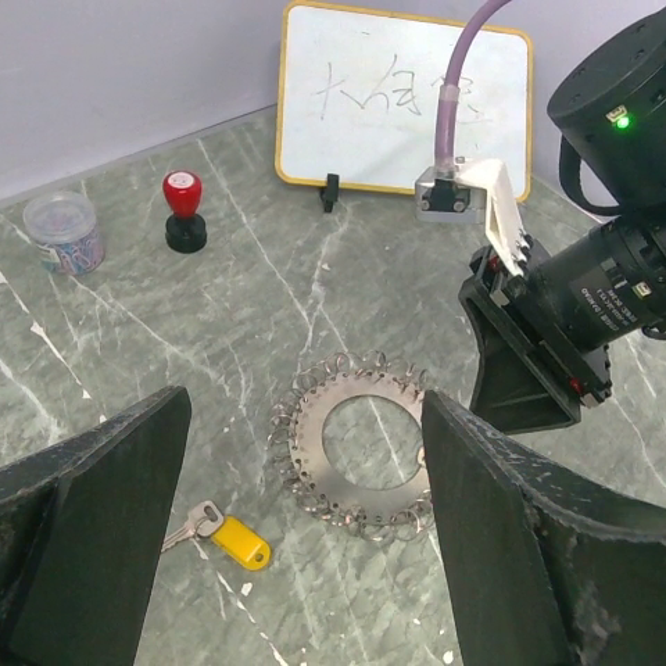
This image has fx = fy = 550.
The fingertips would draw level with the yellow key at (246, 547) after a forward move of 4.9 centimeters.
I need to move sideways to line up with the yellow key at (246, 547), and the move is 5.7 centimeters to the left.
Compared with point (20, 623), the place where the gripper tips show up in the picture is higher.
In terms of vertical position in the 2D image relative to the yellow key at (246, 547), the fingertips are further up.
